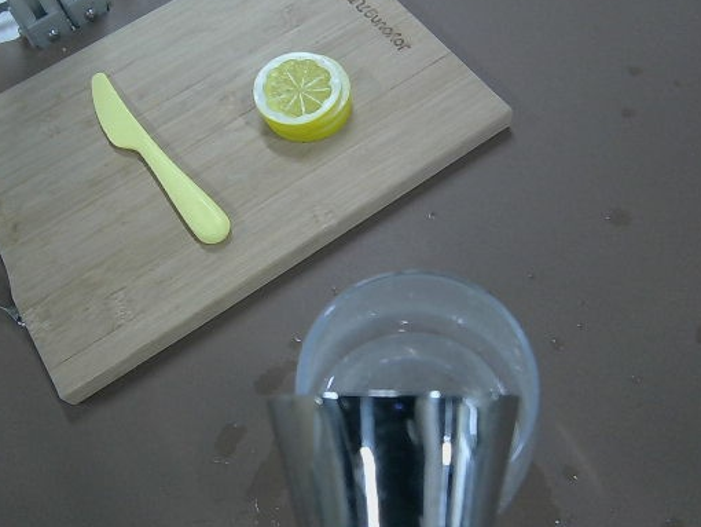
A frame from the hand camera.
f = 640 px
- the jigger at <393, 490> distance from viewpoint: 10.5 cm.
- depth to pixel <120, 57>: 47.0 cm.
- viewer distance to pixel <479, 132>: 42.0 cm.
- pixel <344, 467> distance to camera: 10.7 cm.
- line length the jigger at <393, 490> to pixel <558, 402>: 27.4 cm.
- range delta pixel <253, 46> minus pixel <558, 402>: 11.0 cm.
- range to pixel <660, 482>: 33.2 cm.
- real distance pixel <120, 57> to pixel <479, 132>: 26.6 cm.
